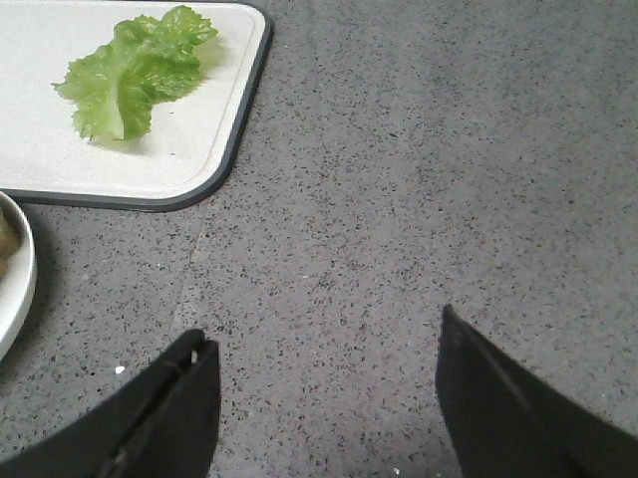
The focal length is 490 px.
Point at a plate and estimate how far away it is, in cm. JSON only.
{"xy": [18, 279], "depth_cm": 29.7}
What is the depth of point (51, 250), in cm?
31.7
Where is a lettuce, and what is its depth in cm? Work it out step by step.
Pixel: (147, 67)
Endpoints: (75, 125), (203, 18)
Size in the image = √((203 − 75)² + (125 − 18)²) = 167 px
Actual size ≈ 13.8 cm
Depth = focal length × actual size / size in the image = 490 × 13.8 / 167 = 40.5 cm
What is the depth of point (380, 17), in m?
0.46
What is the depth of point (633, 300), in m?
0.28
